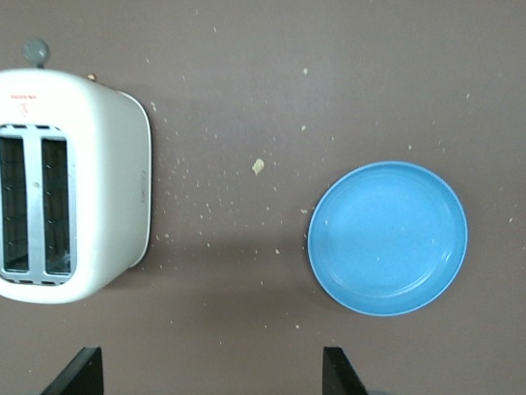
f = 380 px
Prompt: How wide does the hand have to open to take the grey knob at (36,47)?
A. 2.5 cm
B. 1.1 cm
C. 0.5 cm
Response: A

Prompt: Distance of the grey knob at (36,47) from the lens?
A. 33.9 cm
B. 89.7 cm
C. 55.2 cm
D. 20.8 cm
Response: A

